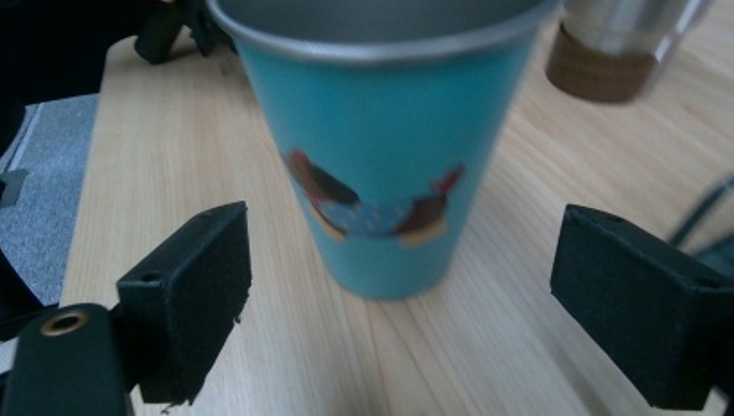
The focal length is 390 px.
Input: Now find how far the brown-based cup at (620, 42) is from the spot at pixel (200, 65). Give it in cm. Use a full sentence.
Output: The spot at pixel (200, 65) and the brown-based cup at (620, 42) are 28.6 cm apart.
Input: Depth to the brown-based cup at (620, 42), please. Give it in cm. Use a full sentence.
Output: Seen from the camera, the brown-based cup at (620, 42) lies at a depth of 21.5 cm.
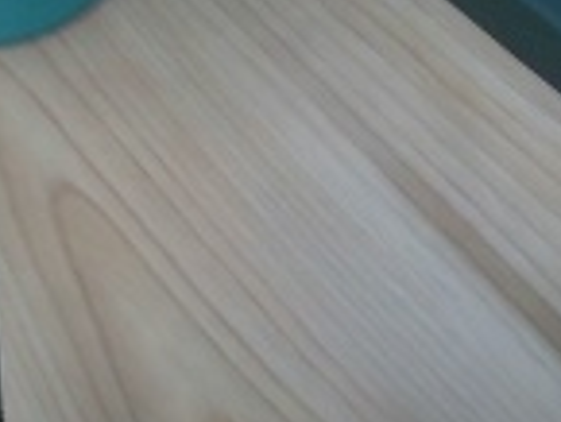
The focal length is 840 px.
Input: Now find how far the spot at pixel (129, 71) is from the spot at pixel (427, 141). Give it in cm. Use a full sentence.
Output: The spot at pixel (427, 141) and the spot at pixel (129, 71) are 6.7 cm apart.
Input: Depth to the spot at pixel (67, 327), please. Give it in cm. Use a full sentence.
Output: Seen from the camera, the spot at pixel (67, 327) lies at a depth of 14.7 cm.
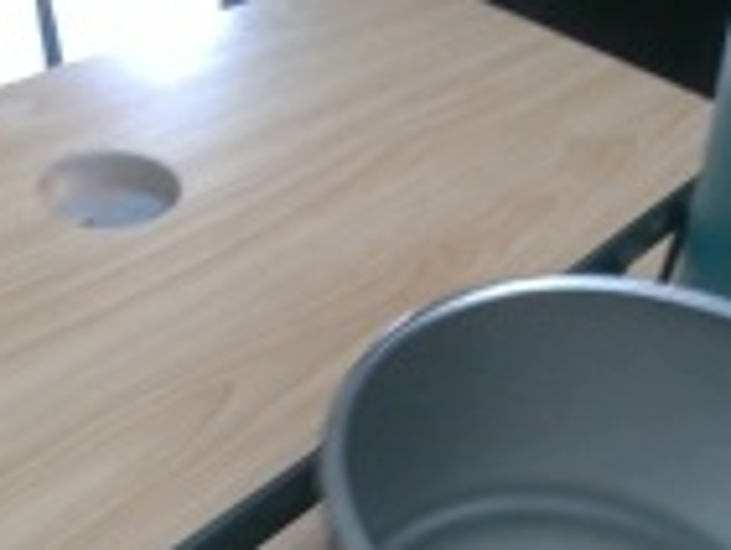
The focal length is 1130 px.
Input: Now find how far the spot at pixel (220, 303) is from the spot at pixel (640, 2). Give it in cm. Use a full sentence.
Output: The spot at pixel (640, 2) and the spot at pixel (220, 303) are 124.3 cm apart.
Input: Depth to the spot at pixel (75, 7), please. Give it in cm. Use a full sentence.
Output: Seen from the camera, the spot at pixel (75, 7) lies at a depth of 182.2 cm.
